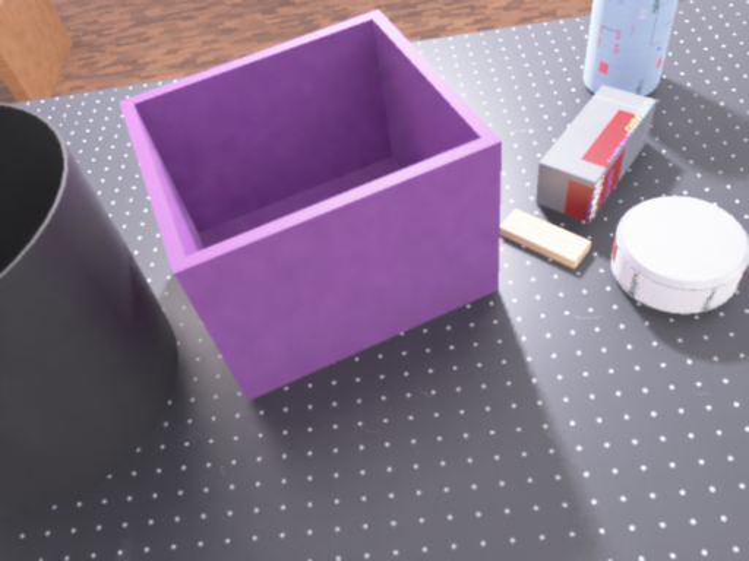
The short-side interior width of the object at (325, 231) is 6.3 in.
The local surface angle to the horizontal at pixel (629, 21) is 90°.
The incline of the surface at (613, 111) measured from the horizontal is 0°.
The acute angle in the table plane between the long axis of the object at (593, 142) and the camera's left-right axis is 53°.
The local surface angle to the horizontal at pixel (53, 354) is 89°.
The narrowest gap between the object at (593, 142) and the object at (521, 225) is 0.9 in.
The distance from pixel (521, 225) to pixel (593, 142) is 3.3 in.
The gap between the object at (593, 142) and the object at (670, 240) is 1.1 in.
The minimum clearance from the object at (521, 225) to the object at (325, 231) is 1.1 in.
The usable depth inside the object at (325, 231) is 5.1 in.
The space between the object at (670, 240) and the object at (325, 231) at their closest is 3.2 in.
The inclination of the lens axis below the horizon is 50°.
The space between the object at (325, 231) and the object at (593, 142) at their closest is 2.8 in.
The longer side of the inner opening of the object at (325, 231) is 7.1 in.
